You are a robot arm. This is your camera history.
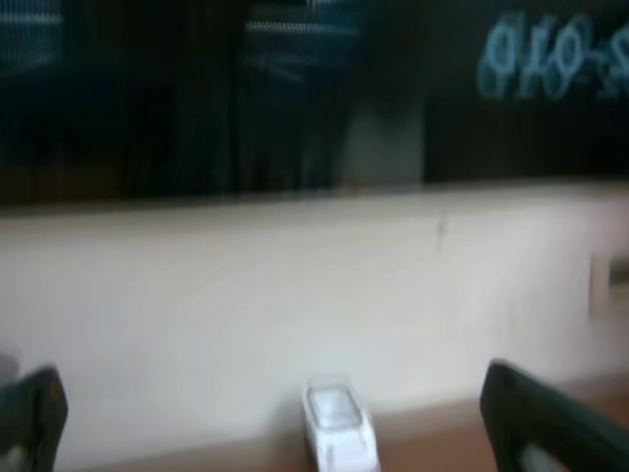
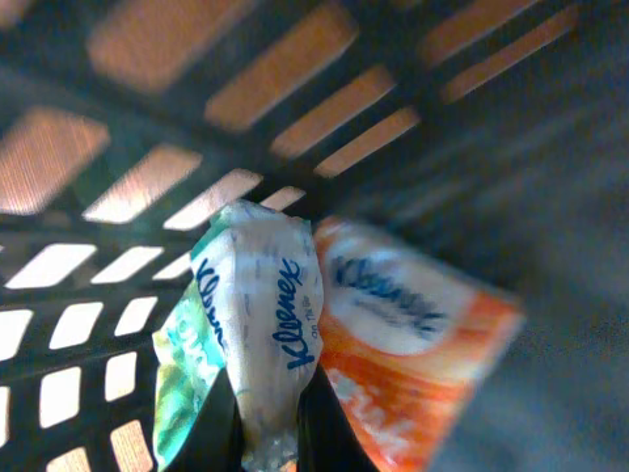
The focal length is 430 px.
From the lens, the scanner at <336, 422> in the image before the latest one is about 64.5 cm away.
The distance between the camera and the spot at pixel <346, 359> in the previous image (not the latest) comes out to 74.3 cm.
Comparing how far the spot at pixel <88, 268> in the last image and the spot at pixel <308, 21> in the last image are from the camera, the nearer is the spot at pixel <308, 21> in the last image.
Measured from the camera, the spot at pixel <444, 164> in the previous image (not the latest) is 74.4 cm away.
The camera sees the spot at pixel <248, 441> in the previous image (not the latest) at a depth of 70.4 cm.
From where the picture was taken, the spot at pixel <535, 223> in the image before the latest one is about 83.5 cm away.
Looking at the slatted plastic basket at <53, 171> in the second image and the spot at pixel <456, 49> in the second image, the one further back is the spot at pixel <456, 49> in the second image.
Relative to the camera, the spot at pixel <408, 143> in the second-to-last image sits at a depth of 71.8 cm.
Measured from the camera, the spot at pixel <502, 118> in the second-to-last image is 76.9 cm away.
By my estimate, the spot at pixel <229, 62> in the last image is 6.3 cm from the camera.
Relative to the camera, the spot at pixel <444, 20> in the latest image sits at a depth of 7.9 cm.
